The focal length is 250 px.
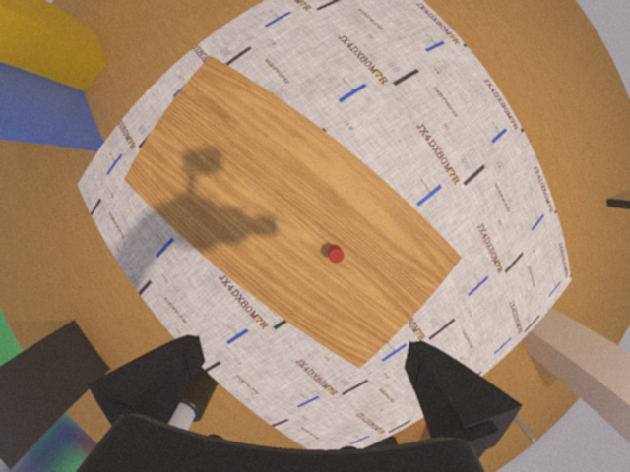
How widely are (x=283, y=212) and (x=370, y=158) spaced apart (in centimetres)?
15.7

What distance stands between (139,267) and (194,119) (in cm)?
29.1

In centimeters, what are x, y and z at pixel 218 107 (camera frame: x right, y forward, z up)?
(-15.8, 34.3, 20.9)

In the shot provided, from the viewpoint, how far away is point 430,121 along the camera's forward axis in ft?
1.136

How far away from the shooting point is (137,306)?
121.7cm

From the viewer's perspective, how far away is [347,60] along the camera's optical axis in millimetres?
331

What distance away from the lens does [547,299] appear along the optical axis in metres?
0.400

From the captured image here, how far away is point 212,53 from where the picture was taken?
1.068ft

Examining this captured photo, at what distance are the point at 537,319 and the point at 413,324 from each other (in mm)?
375

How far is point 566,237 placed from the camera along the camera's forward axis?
3.780ft

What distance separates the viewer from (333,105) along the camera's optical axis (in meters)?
0.344

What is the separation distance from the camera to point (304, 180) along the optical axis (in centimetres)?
36.2

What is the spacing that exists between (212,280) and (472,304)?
47.9 centimetres

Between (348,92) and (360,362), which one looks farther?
(360,362)

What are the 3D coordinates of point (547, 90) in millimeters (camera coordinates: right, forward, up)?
(1692, 987, 1055)

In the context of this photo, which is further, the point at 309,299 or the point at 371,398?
the point at 371,398
